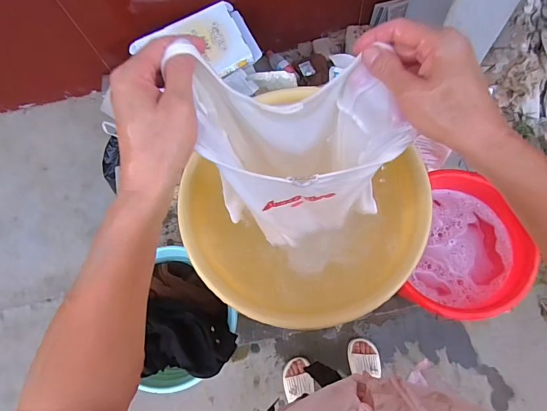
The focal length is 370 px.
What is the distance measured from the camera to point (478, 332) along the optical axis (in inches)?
55.72

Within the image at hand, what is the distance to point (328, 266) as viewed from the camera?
0.602m

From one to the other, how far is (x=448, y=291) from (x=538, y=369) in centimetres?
83.6

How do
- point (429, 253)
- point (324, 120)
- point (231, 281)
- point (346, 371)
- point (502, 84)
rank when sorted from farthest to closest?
point (502, 84) > point (346, 371) > point (429, 253) > point (231, 281) > point (324, 120)

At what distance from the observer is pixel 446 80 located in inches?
11.28

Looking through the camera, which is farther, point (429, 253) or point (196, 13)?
point (196, 13)

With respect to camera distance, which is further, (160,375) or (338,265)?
(160,375)

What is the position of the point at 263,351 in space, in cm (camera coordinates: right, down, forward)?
(-3.7, 56.8, 143.7)

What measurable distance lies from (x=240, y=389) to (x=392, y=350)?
0.597 metres

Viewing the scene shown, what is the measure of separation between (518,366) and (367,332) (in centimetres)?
55.3

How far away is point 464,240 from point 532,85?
109.9 centimetres

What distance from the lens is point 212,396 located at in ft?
4.502

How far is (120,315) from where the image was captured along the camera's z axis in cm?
31.0

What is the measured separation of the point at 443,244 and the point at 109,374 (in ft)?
2.619

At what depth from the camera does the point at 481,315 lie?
2.569 ft

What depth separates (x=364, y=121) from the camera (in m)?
0.381

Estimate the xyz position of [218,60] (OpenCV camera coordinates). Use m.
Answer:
(-0.210, -0.558, 1.419)

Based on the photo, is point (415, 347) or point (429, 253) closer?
point (429, 253)

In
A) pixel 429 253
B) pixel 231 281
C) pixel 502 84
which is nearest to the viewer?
pixel 231 281

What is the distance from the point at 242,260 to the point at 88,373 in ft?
1.028

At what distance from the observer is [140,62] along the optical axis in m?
0.291

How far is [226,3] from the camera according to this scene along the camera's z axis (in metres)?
1.454

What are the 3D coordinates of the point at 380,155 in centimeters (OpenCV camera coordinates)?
(11.1, -5.2, 38.4)
